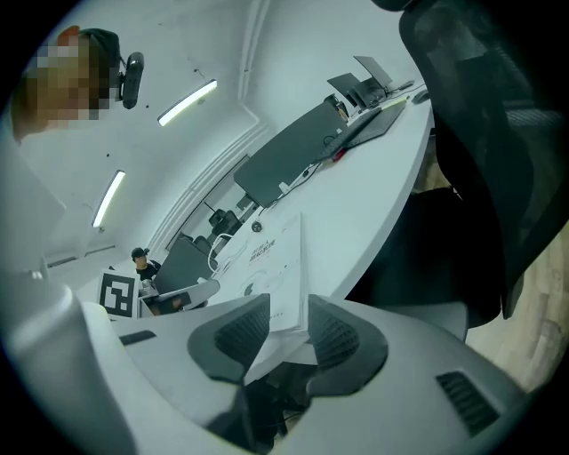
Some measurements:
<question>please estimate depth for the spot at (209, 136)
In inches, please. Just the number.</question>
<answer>104.5</answer>
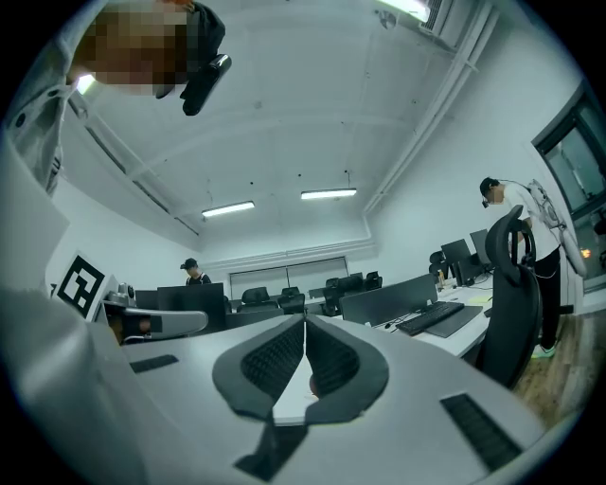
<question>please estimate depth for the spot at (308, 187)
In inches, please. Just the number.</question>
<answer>131.7</answer>
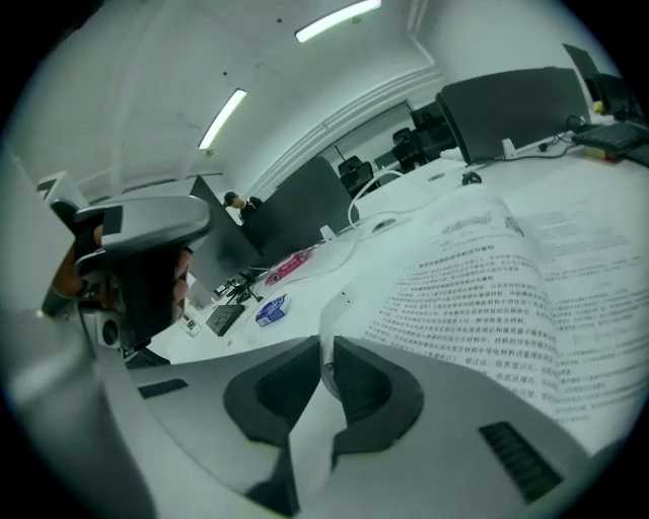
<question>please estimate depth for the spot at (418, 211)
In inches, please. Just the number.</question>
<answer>13.0</answer>
